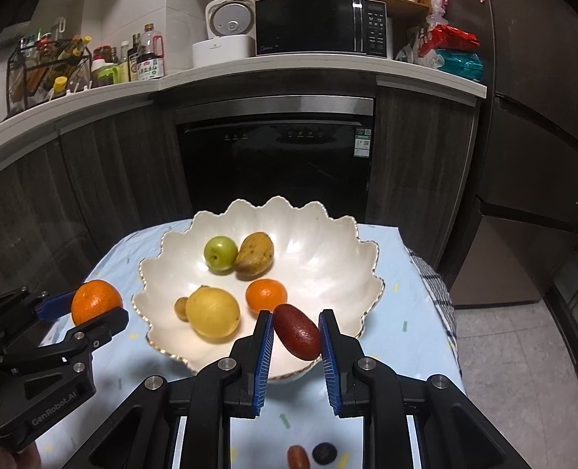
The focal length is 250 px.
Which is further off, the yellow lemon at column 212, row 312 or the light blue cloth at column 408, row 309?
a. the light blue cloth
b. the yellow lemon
a.
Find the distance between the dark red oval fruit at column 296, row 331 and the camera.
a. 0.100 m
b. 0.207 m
a.
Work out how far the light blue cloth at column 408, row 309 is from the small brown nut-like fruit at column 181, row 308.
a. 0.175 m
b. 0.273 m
b.
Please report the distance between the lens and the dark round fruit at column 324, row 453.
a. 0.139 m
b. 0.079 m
a.
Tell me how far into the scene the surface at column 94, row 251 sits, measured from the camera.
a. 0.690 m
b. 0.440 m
b.
